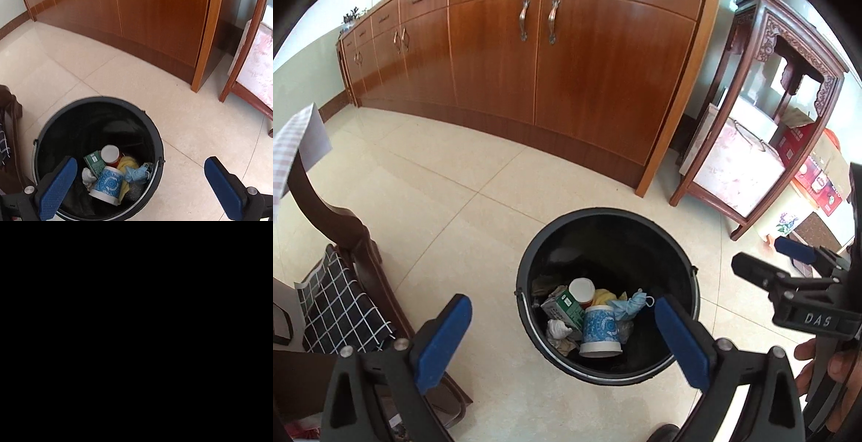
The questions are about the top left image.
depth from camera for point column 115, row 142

41.2 cm

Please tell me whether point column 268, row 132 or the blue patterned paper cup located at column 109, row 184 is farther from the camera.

Point column 268, row 132

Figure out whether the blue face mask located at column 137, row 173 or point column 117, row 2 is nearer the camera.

The blue face mask located at column 137, row 173

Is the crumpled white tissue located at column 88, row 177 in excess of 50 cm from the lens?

Nope

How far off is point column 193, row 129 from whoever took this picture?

50.5 cm

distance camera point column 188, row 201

37.5 cm

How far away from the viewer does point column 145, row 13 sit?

48.9 cm

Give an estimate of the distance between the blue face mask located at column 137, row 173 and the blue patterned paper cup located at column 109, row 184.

7.1 cm

